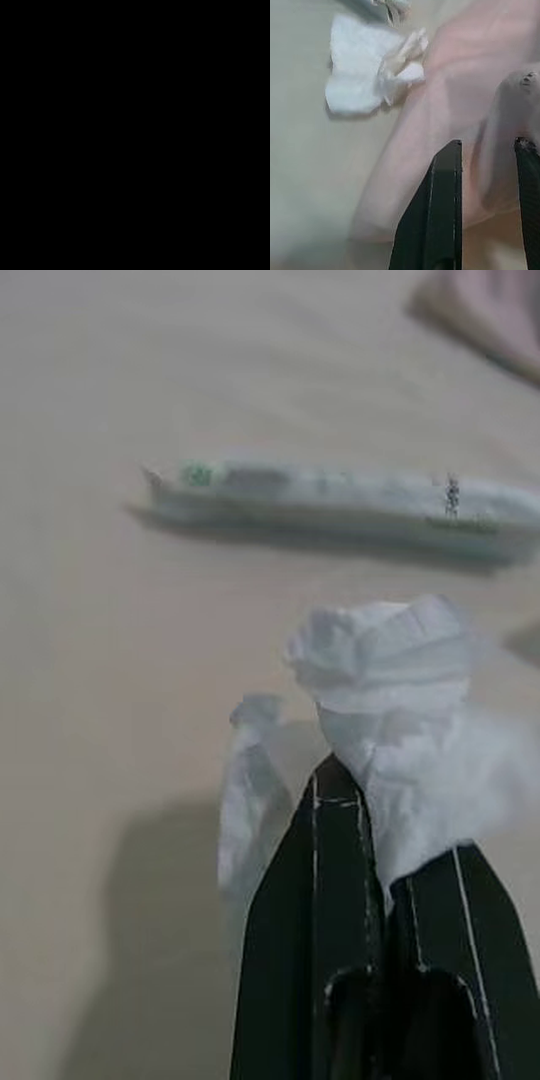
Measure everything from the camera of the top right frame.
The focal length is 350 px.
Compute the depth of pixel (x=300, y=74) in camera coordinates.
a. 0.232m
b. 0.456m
a
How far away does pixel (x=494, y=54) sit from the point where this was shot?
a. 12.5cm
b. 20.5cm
b
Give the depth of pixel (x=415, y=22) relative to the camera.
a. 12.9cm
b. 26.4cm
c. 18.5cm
b
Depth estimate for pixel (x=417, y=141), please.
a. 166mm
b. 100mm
a
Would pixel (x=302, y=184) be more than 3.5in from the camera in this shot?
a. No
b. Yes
b
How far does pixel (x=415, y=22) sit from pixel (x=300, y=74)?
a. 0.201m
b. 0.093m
b
